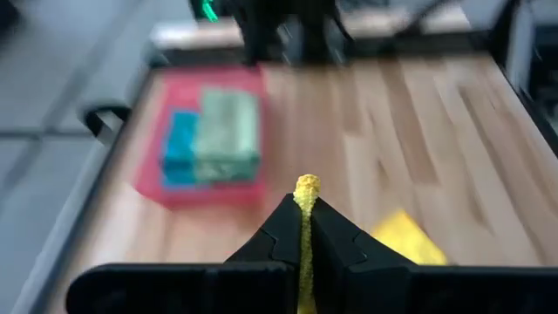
Operator: Who is nearer to the camera, the spot at pixel (108, 15) or the spot at pixel (397, 17)?
A. the spot at pixel (108, 15)
B. the spot at pixel (397, 17)
Robot: B
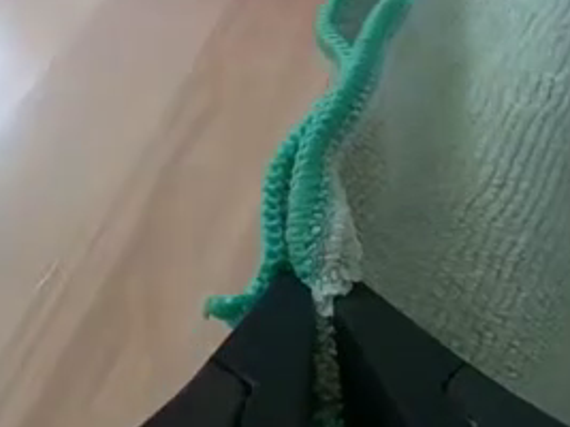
Operator: Who is nearer to the camera, the spot at pixel (60, 389) or the spot at pixel (80, 159)?
A. the spot at pixel (60, 389)
B. the spot at pixel (80, 159)
Robot: A
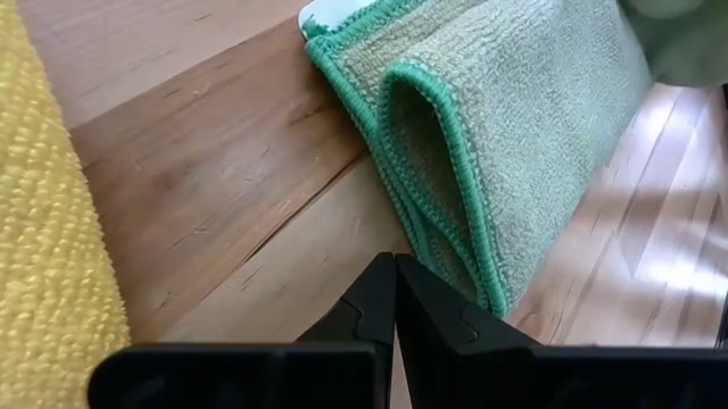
Operator: Who is nearer to the camera, the spot at pixel (582, 78) or the spot at pixel (286, 206)?
A. the spot at pixel (286, 206)
B. the spot at pixel (582, 78)
Robot: A
